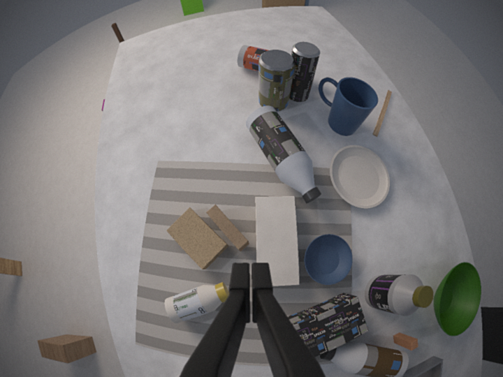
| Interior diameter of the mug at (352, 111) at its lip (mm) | 75 |
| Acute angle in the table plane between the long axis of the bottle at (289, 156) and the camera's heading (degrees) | 24 |
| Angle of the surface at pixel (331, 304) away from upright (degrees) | 0 |
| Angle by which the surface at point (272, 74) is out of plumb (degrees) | 0 |
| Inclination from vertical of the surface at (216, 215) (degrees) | 90 |
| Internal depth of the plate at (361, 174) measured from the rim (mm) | 9 |
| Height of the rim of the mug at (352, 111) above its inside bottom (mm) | 94 |
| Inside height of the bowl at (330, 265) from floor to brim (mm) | 19 |
